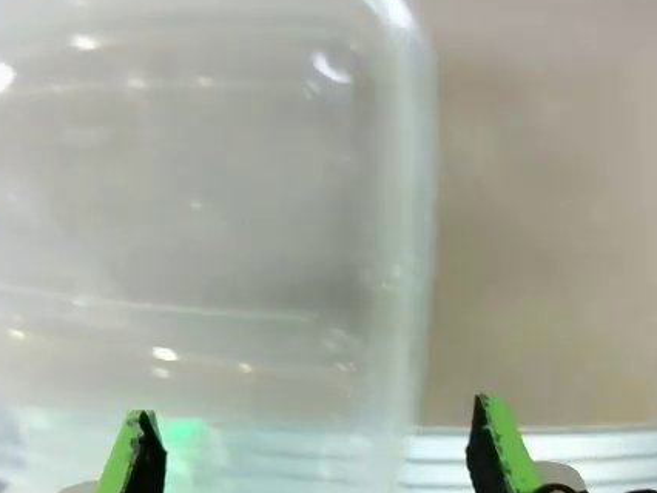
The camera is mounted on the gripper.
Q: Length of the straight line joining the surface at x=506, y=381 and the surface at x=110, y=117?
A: 23.3cm
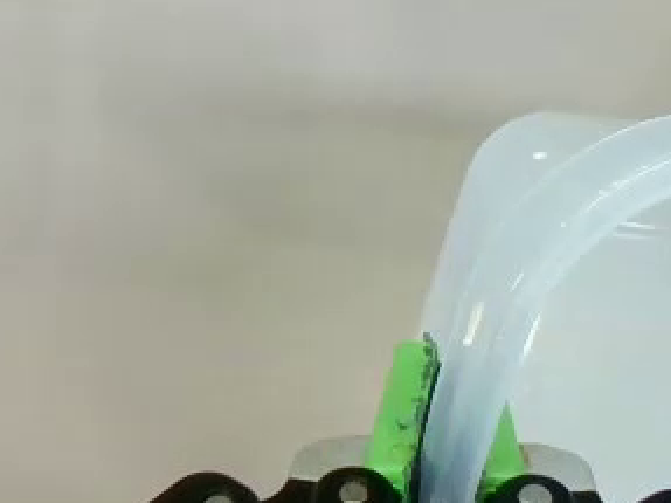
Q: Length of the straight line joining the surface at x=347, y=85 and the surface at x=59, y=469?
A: 22.3cm
